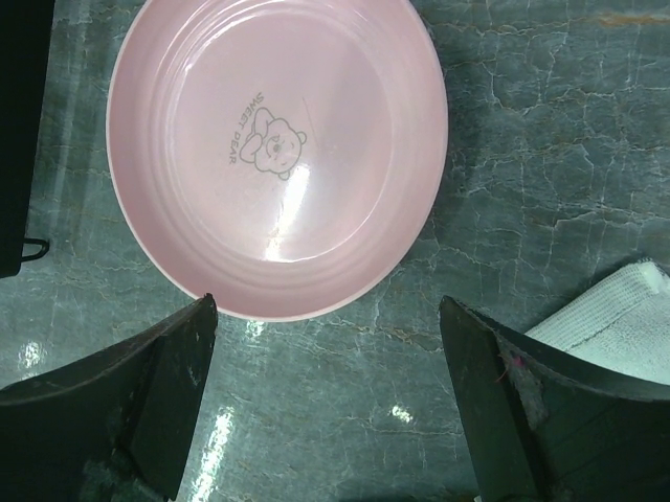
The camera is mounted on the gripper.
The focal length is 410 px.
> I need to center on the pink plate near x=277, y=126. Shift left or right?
Pretty sure it's left.
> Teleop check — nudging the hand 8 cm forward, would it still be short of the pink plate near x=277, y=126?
Yes.
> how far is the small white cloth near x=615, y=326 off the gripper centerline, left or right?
From here, 14 cm right.
